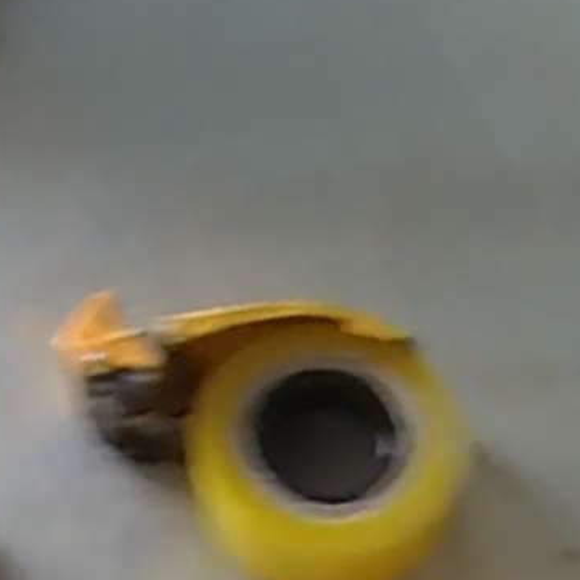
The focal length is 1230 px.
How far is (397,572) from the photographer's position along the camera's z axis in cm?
56.2

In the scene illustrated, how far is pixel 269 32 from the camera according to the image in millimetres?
891

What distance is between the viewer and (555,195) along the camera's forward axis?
0.70 meters

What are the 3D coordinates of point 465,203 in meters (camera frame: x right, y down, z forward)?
(0.095, -0.048, 0.679)

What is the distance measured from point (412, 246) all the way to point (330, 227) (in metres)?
0.04

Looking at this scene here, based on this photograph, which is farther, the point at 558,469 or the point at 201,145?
the point at 201,145

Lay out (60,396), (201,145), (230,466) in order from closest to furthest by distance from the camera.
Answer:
(230,466) → (60,396) → (201,145)

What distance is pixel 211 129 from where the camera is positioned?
2.792 ft

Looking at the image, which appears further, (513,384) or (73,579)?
(513,384)

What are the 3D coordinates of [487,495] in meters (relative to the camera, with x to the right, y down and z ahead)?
(0.093, 0.097, 0.593)

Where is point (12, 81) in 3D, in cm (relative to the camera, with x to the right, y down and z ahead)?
(-17.9, -13.5, 77.9)

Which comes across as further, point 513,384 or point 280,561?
point 513,384

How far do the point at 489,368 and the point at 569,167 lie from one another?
0.14 meters

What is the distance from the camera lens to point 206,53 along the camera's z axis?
880 mm

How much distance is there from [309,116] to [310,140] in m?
0.02

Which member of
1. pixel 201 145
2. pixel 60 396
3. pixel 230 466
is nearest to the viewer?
pixel 230 466

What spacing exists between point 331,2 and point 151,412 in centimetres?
41.8

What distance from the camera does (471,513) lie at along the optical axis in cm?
59.1

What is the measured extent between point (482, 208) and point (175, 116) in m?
0.25

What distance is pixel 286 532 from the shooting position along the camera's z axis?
549mm

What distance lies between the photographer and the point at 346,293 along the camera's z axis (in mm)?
659

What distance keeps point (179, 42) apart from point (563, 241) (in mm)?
338

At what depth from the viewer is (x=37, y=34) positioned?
0.80 m
